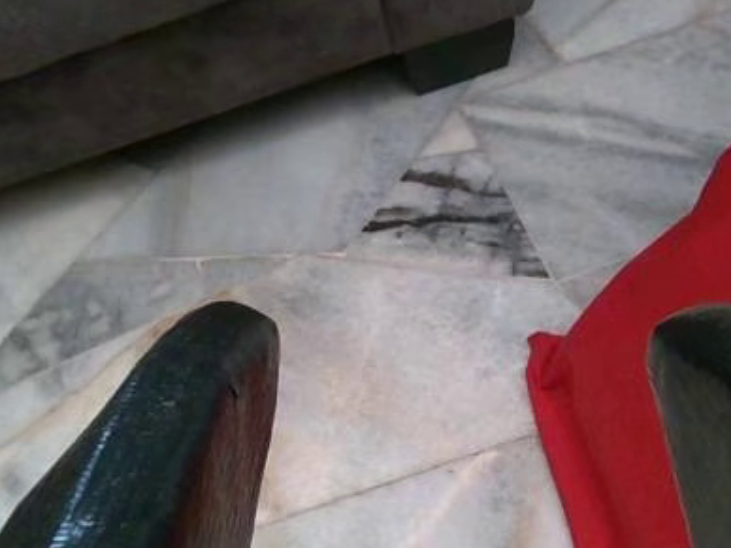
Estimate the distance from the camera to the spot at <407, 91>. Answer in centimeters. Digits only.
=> 89.6
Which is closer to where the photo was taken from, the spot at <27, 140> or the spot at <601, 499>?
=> spot at <601, 499>
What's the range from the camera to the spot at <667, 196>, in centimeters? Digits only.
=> 73.3
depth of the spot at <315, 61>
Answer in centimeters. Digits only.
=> 79.9
